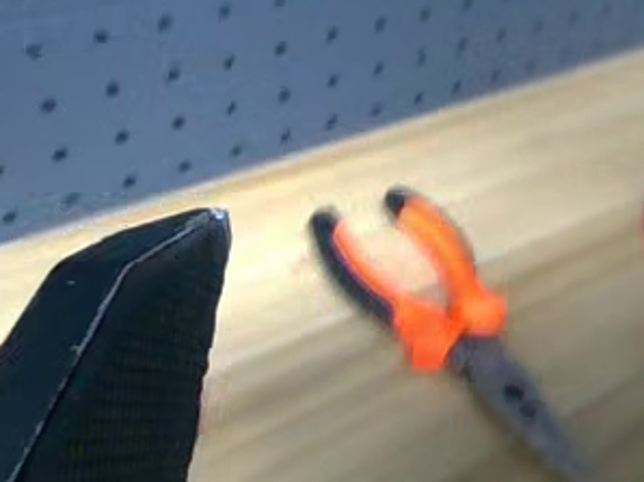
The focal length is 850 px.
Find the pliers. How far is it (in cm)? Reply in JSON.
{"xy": [461, 336], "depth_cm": 32.4}
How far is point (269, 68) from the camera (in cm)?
37.0
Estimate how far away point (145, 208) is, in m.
0.38
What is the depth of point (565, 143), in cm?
43.7
